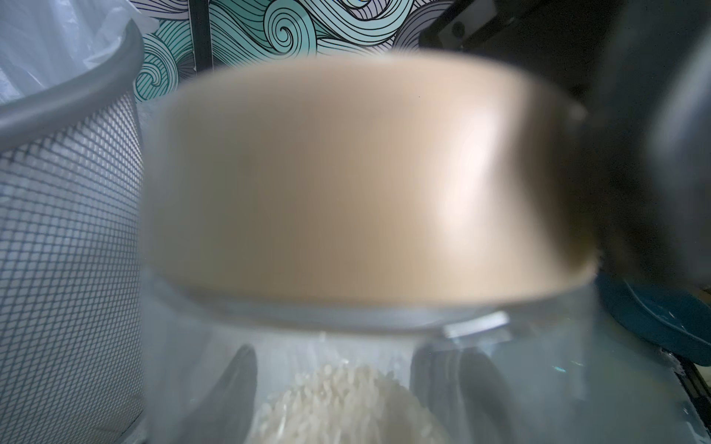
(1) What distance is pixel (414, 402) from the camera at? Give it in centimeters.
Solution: 31.2 centimeters.
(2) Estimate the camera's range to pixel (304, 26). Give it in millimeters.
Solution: 567 millimeters.
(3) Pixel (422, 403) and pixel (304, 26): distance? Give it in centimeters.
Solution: 71.2 centimeters.
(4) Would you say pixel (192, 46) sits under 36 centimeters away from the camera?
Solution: Nope.
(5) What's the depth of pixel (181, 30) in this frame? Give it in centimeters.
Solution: 60.0 centimeters.
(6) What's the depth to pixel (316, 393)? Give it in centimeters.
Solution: 7.5 centimeters.
